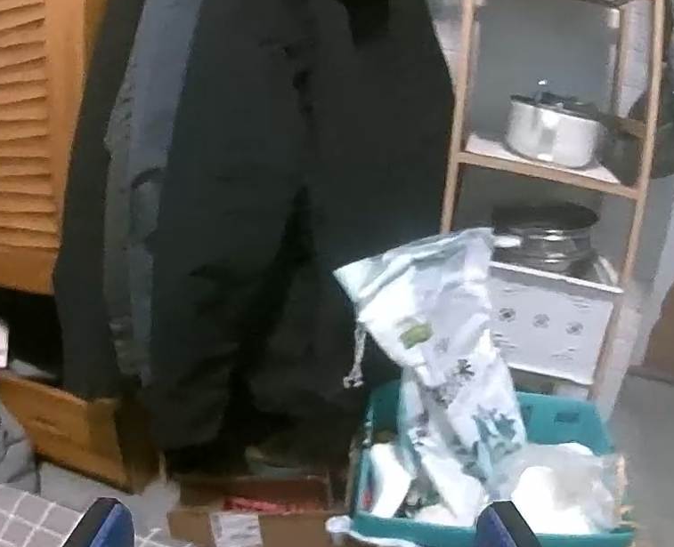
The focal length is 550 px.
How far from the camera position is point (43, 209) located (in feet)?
2.586

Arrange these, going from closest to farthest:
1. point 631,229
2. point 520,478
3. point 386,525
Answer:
point 386,525 → point 520,478 → point 631,229

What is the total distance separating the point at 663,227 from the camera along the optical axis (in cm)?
100.1

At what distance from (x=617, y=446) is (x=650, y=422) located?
210 millimetres

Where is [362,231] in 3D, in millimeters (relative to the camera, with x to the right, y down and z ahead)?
(32, -52, 675)

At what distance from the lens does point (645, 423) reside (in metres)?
1.352

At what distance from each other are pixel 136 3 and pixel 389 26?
1.266 ft

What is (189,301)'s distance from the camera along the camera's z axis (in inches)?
24.46

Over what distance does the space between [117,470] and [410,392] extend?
0.646 meters

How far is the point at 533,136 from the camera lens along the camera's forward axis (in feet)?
2.561

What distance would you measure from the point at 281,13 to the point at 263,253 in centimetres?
29.5

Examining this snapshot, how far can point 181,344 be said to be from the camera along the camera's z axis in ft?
2.118

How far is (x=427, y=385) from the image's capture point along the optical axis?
0.610 metres

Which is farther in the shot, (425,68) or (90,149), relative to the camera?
(425,68)

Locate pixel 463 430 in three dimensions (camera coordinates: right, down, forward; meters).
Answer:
(0.152, 0.183, 0.620)

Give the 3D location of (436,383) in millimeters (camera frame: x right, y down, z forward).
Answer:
(115, 124, 611)

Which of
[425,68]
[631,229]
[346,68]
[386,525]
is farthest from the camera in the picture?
[425,68]

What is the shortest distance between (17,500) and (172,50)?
21.95 inches

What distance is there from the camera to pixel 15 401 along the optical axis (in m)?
0.967

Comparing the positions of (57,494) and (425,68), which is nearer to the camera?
(425,68)

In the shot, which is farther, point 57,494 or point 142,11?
point 57,494

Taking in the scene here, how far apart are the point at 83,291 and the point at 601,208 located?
3.082 feet

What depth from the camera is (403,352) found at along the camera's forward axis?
600mm
